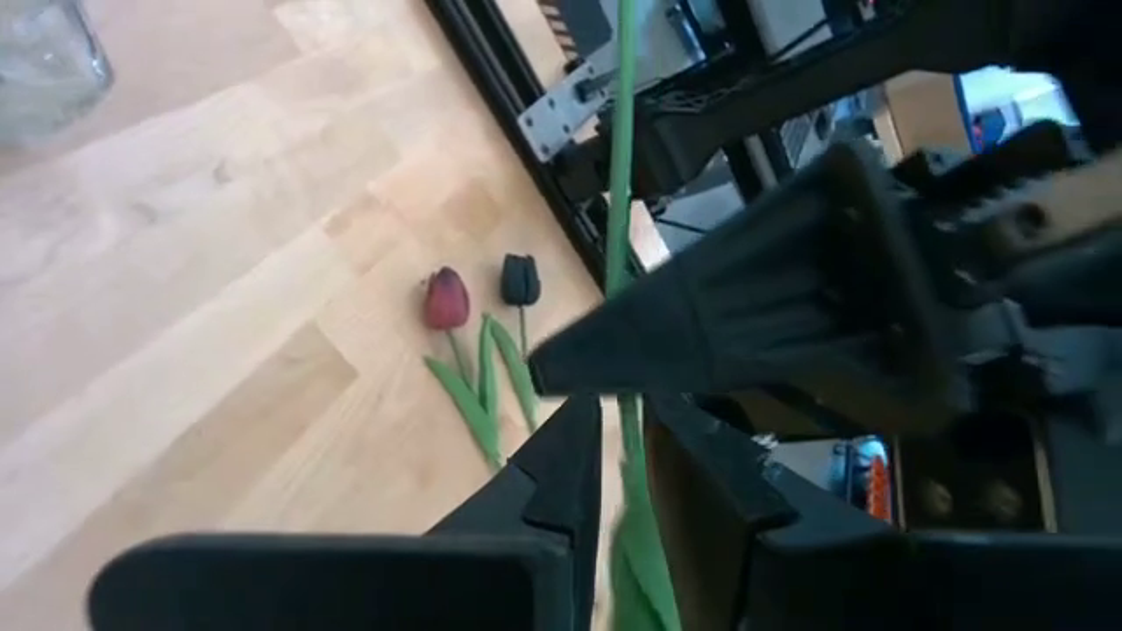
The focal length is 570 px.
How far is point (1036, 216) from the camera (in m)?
0.10
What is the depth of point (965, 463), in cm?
14.8
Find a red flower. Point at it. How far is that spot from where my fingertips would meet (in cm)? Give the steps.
Where the fingertips would meet: pixel (618, 420), depth ≈ 11.0 cm
Red flower: pixel (446, 298), depth ≈ 42.7 cm
Ahead = object depth - fingertip depth = 42.7 - 11.0 = 31.7 cm
Right of the fingertips ≈ -10.0 cm
Down from the fingertips ≈ -3.6 cm
Straight-line distance = √(ahead² + right² + down²) = √(31.7² + (-10.0)² + (-3.6)²) = 33.4 cm
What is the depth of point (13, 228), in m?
0.26
